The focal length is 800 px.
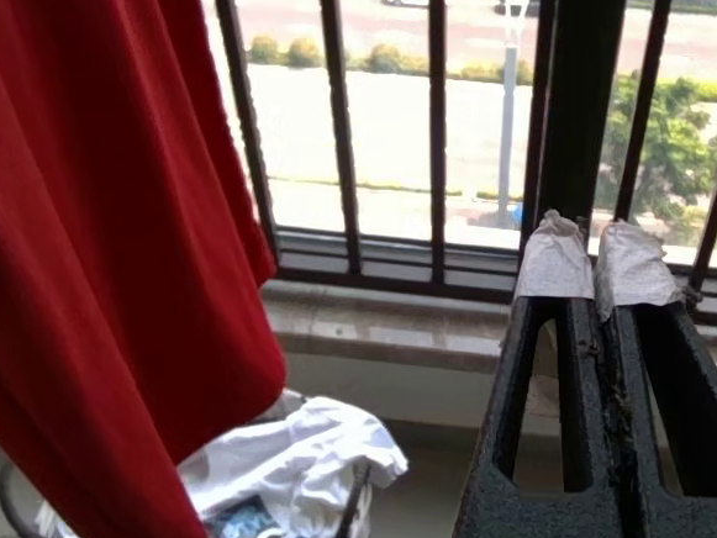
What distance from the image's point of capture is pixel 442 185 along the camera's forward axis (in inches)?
44.26

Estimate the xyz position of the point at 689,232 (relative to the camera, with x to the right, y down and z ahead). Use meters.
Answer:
(0.417, -0.048, 0.977)

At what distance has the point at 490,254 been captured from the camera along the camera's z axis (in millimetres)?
1184

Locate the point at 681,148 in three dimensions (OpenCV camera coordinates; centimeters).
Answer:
(37.3, -14.3, 89.6)

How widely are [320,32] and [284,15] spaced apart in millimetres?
47

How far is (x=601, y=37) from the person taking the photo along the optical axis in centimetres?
83.6

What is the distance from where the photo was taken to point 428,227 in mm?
1173

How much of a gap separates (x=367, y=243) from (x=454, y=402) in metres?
0.277

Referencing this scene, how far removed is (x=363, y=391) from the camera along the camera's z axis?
1.275 metres

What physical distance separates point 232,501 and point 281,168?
0.477 metres

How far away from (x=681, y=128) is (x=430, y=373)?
0.533 meters

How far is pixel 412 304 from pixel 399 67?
0.379 m

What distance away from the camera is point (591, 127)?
2.959 ft

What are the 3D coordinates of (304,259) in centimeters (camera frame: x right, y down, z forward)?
(-8.2, -1.5, 128.1)

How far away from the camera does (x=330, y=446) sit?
3.164ft

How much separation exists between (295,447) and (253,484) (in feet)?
0.209

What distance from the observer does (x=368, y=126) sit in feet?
3.607

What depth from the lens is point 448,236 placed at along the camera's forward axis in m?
1.185
